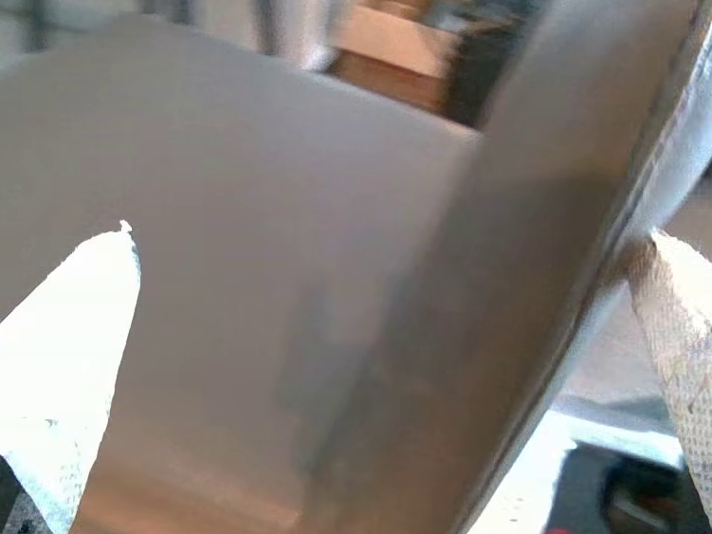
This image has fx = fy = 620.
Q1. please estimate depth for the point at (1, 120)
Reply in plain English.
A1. Roughly 429 mm.

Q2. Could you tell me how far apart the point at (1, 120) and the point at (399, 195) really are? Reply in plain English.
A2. Somewhere around 292 mm.

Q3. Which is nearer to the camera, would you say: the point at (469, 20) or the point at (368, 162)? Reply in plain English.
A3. The point at (368, 162) sits closer.

